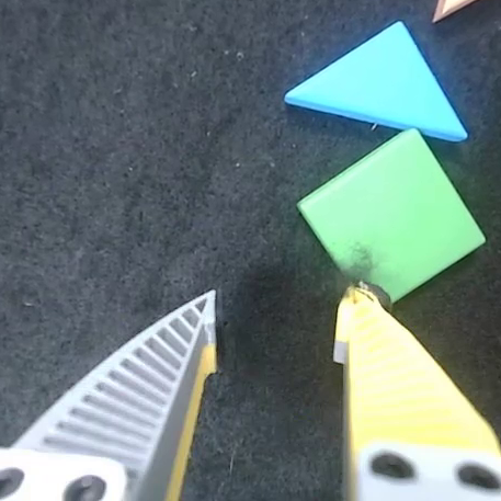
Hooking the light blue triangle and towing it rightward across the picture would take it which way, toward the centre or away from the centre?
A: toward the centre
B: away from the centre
B: away from the centre
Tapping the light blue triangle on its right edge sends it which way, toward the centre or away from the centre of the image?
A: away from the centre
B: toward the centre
B: toward the centre
